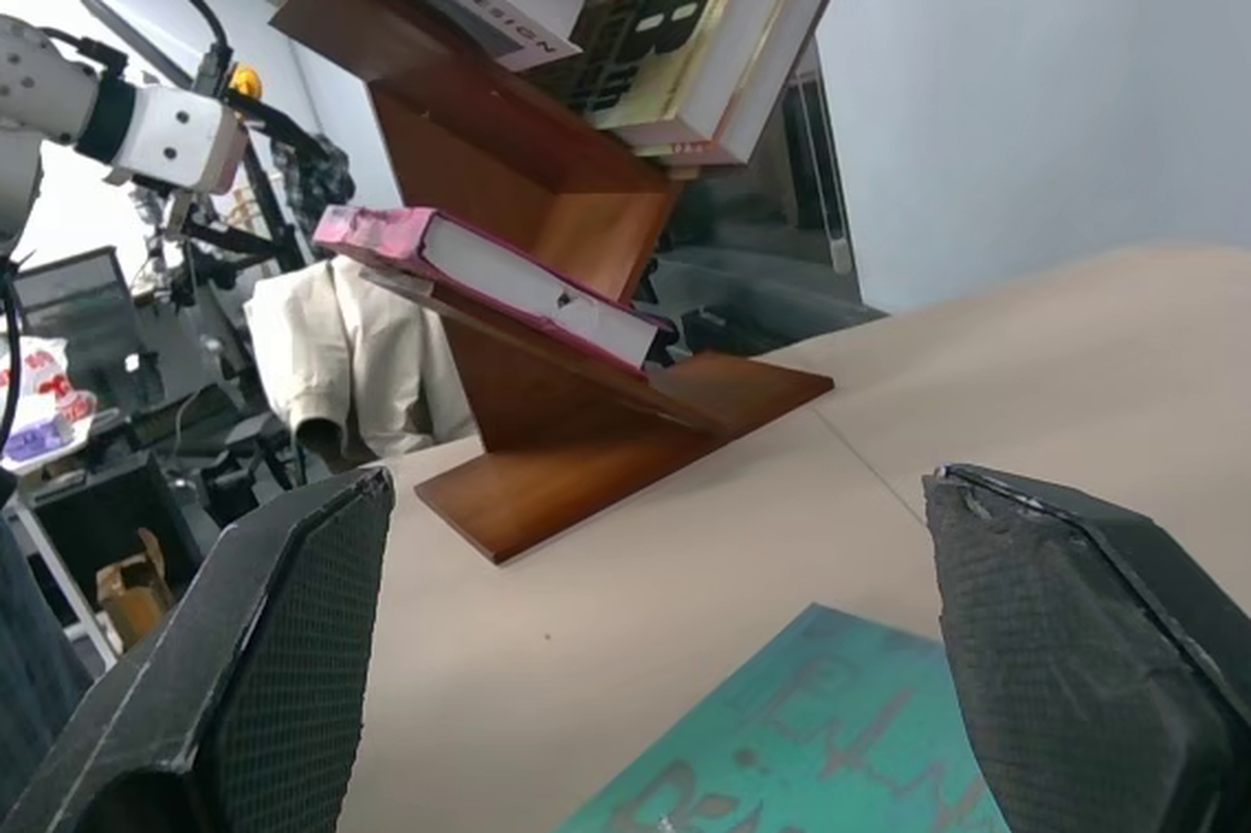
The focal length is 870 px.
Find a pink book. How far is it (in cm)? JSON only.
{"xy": [427, 245], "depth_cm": 44.9}
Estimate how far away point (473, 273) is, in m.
0.47
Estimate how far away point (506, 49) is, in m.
0.47
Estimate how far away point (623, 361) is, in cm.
53.3
